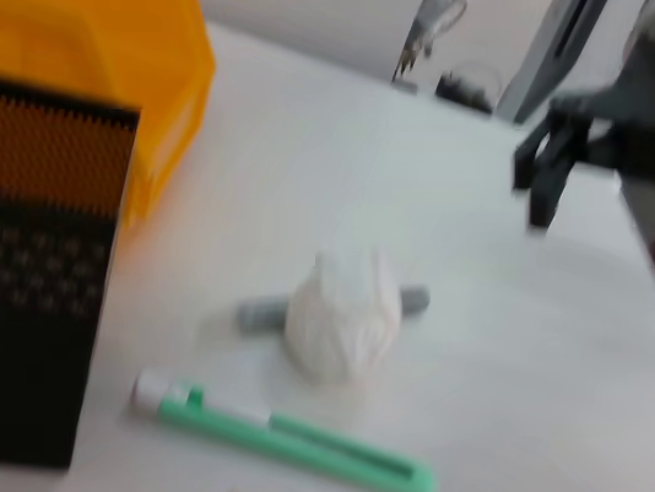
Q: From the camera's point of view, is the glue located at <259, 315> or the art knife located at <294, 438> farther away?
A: Of the art knife located at <294, 438> and the glue located at <259, 315>, the camera is farther from the glue.
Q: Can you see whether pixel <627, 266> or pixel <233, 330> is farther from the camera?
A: Of pixel <627, 266> and pixel <233, 330>, the more distant from the viewpoint is pixel <627, 266>.
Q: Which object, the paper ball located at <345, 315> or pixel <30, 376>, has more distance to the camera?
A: Of the paper ball located at <345, 315> and pixel <30, 376>, the one sitting further away is the paper ball located at <345, 315>.
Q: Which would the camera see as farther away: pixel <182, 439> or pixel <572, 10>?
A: In this photo, of pixel <182, 439> and pixel <572, 10>, the more distant one is pixel <572, 10>.
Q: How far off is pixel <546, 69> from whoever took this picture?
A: The scene depth at pixel <546, 69> is 1944 mm.
